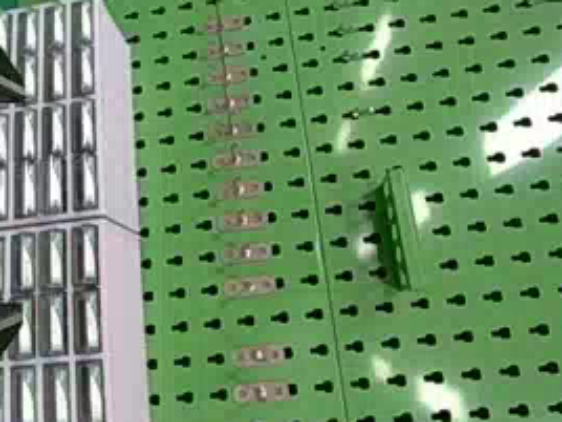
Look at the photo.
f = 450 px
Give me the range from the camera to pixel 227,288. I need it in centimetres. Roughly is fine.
68 centimetres
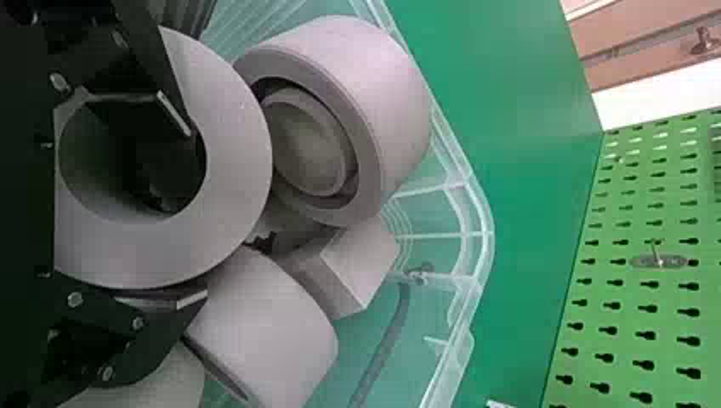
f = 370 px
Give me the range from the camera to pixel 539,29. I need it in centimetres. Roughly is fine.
74 centimetres
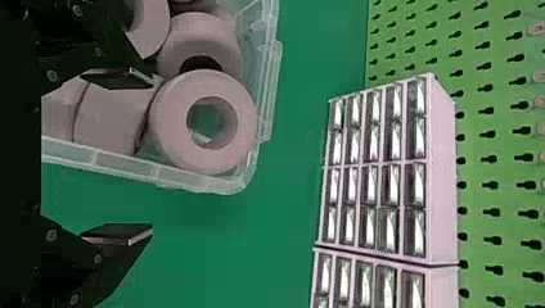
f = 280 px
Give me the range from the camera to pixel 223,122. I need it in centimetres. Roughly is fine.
30 centimetres
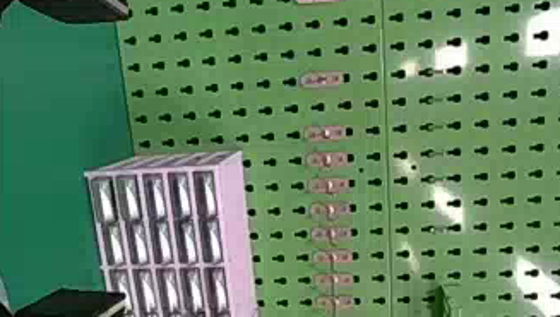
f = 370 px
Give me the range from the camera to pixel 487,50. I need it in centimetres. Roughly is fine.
63 centimetres
